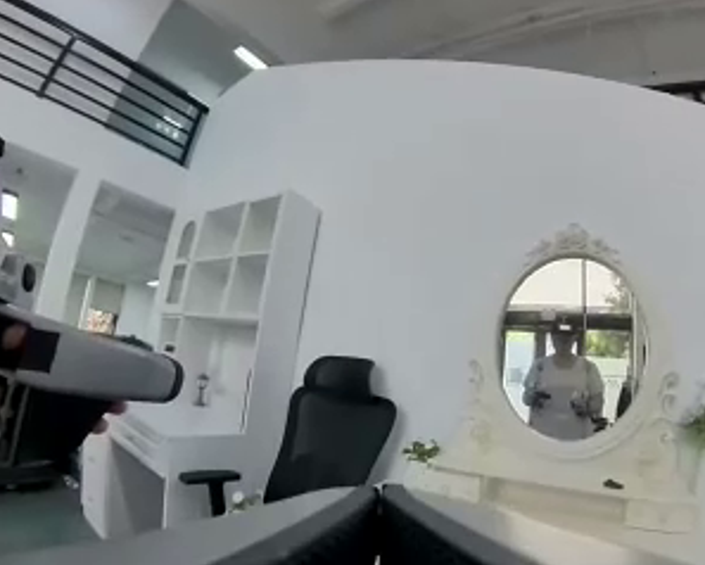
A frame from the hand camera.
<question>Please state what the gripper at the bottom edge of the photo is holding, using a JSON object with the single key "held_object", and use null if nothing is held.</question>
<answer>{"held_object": null}</answer>
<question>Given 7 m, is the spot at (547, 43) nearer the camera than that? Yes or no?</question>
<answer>Yes.</answer>
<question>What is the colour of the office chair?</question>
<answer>The chair is black.</answer>
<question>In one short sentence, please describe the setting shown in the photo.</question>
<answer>The setting is an indoor room with furniture placed against a plain wall and a railing on an upper level.</answer>
